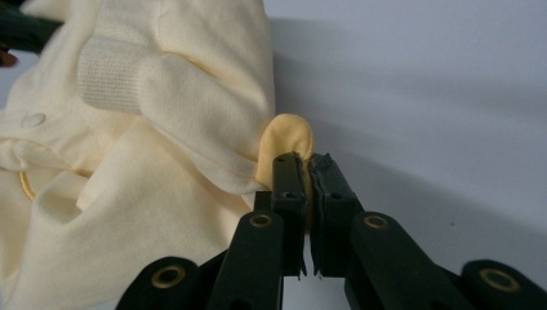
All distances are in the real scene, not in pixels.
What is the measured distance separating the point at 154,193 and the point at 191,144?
50mm

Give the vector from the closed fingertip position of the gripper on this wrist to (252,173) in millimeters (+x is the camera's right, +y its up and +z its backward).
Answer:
(-18, -2, -13)

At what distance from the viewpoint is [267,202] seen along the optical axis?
0.085m

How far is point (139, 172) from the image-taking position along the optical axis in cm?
15.0

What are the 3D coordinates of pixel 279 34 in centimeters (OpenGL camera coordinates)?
(0.4, 8.2, -19.1)

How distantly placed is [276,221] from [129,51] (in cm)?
9.9

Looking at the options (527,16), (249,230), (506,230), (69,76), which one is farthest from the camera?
(69,76)

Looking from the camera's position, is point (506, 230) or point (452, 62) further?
point (452, 62)

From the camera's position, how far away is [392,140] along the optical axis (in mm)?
129

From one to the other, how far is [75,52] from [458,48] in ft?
0.720

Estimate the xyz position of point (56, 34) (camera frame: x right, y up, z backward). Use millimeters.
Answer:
(-150, 83, -192)

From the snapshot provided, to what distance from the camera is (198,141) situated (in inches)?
4.55

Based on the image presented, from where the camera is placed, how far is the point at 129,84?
11.9cm

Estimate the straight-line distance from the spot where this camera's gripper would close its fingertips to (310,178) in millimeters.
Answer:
19

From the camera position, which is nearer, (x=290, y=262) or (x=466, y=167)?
(x=290, y=262)

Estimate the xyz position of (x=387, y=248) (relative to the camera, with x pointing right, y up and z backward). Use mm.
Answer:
(24, -20, -60)

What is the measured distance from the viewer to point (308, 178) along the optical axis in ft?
0.310

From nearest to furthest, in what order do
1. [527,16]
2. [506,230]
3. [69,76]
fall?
[506,230], [527,16], [69,76]

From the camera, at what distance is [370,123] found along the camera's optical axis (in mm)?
137

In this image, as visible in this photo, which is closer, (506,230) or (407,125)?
(506,230)

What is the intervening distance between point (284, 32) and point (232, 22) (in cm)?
6.9

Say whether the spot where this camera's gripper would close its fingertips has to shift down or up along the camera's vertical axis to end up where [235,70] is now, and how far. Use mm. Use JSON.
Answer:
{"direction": "up", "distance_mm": 44}

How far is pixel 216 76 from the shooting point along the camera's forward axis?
0.412ft

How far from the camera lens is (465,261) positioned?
0.101m

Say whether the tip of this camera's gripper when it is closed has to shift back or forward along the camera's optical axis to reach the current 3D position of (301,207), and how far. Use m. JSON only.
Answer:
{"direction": "back", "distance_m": 0.037}

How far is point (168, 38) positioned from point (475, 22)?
5.70 inches

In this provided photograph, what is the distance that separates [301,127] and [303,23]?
0.103 meters
